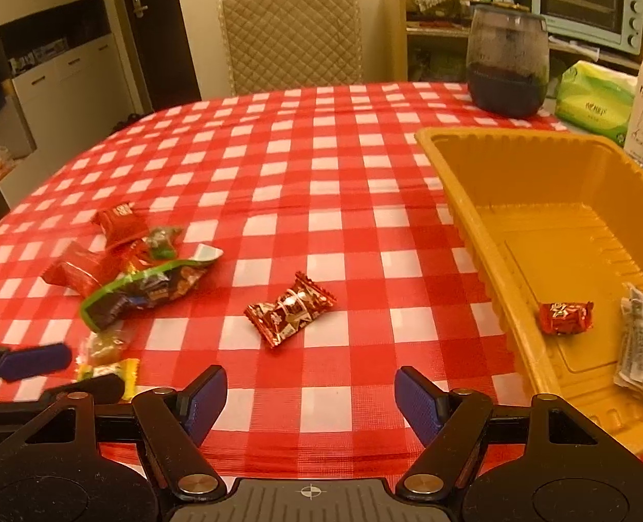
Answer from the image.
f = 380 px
Distance (the surface at (54, 121), the surface at (76, 305)): 238.5 centimeters
the surface at (76, 305) distance from lens: 27.5 centimeters
true distance the surface at (378, 267) to the surface at (532, 167): 17.4 centimeters
farther of the surface at (54, 121) and the surface at (532, 167): the surface at (54, 121)
